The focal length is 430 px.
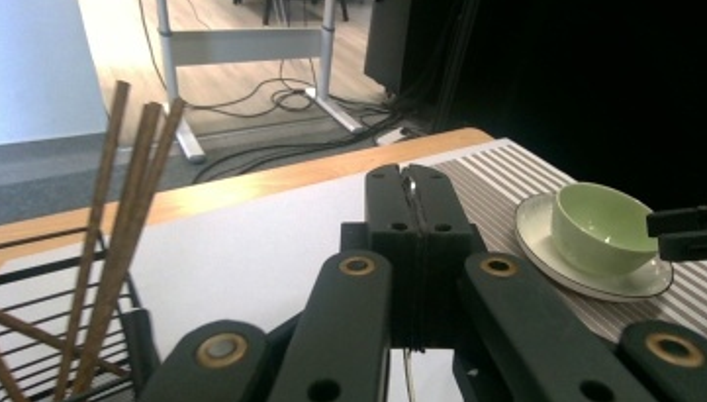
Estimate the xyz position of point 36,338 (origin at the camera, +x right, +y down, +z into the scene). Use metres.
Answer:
(-0.172, 0.075, 0.236)

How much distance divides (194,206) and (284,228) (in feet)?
0.381

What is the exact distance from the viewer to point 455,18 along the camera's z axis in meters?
1.691

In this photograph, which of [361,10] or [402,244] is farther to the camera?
[361,10]

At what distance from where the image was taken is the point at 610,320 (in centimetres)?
42.3

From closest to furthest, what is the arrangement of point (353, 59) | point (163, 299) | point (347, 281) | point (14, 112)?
1. point (347, 281)
2. point (163, 299)
3. point (14, 112)
4. point (353, 59)

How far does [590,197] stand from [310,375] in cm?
53.6

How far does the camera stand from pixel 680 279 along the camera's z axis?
0.485 metres

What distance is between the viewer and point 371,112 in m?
2.278

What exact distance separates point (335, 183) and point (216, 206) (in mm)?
153

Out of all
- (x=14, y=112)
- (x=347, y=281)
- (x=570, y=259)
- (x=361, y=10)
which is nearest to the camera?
(x=347, y=281)

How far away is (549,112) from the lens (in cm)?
151.0

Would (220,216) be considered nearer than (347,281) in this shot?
No

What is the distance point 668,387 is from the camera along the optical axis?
0.049 metres

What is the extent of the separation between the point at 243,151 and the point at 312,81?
0.881 meters

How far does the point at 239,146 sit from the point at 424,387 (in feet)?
5.417

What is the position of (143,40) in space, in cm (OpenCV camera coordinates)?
(-130.3, -100.2, 270.5)

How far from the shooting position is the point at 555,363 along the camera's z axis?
0.053 meters

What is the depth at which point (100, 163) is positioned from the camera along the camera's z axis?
0.241 metres

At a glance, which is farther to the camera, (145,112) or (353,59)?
(353,59)

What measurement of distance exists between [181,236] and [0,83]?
55.77 inches

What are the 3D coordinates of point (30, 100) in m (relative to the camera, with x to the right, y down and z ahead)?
(-1.092, -0.338, 1.483)

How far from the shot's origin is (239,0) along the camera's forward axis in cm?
366.9
